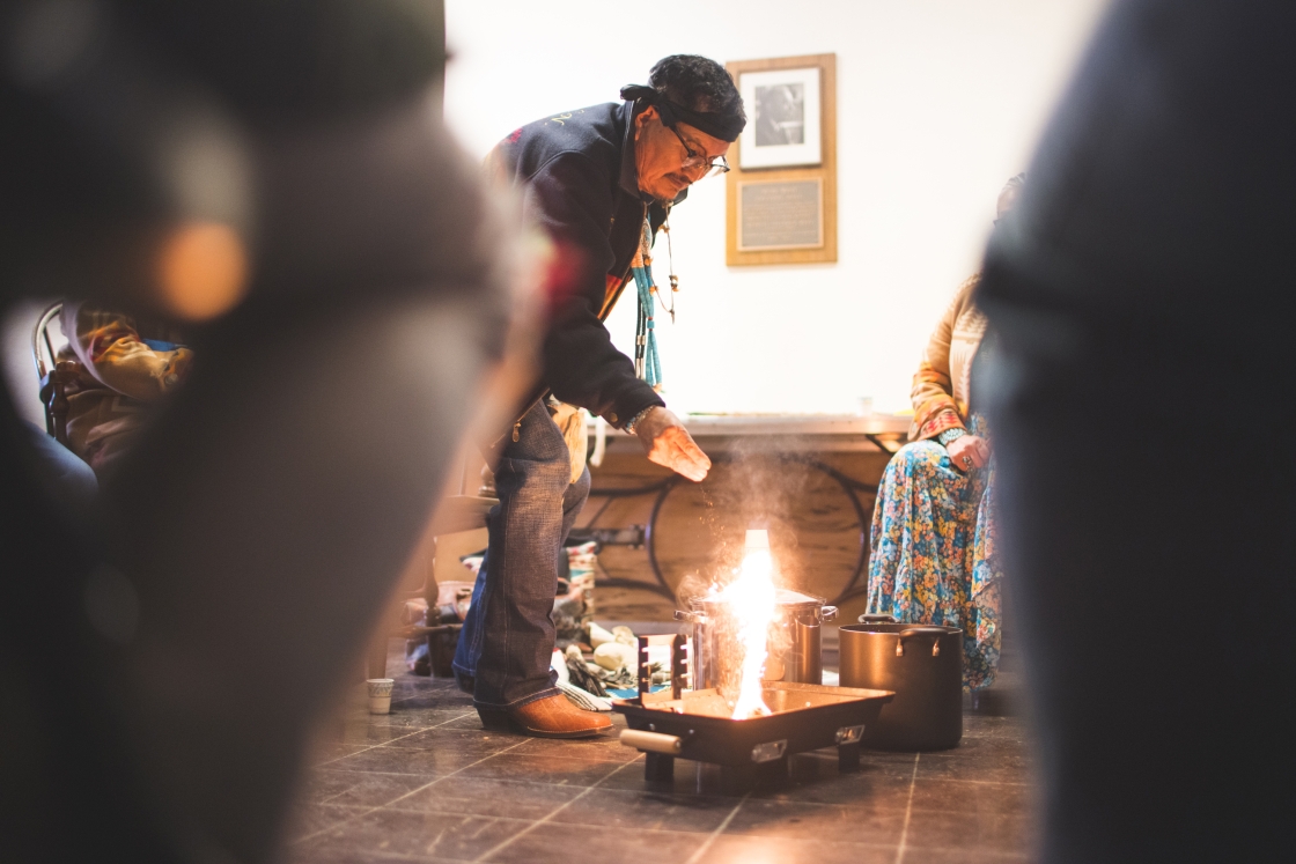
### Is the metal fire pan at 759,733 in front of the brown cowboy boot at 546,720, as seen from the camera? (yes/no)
yes

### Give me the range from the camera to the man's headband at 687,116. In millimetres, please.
around 2747 millimetres

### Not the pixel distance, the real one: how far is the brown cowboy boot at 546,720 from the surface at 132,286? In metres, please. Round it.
around 1.63 metres

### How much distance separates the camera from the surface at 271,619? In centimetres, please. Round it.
around 128 centimetres

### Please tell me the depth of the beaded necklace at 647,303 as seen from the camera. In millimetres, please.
around 2992 millimetres

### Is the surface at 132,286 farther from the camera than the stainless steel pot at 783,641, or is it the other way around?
the stainless steel pot at 783,641

